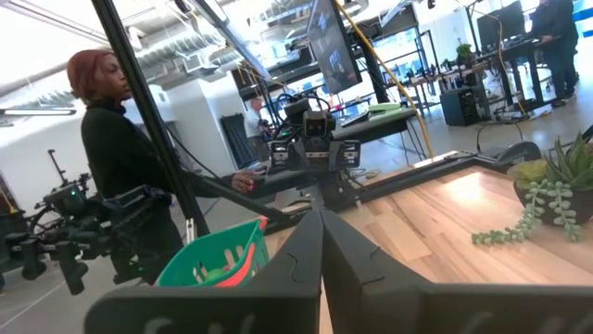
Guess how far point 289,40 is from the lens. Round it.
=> 5.0 m
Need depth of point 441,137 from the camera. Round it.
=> 4.2 m
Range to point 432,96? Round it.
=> 4.7 m
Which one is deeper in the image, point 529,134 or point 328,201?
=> Point 529,134
